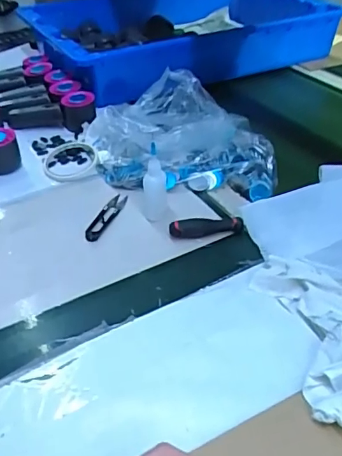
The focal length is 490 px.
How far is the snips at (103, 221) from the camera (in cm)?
65.9
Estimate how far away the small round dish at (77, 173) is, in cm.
77.9
